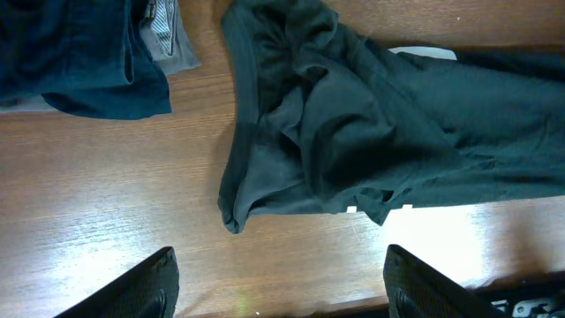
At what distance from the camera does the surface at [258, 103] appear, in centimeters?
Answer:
Estimated at 28.8 cm.
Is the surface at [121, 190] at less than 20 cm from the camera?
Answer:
no
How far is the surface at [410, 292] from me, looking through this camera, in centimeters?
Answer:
Approximately 7.8 cm.
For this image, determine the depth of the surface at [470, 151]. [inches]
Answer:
Roughly 12.5 in.
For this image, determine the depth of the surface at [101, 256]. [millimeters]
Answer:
344 mm or so.
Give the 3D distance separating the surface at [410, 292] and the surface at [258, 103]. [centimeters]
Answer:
23.8 cm
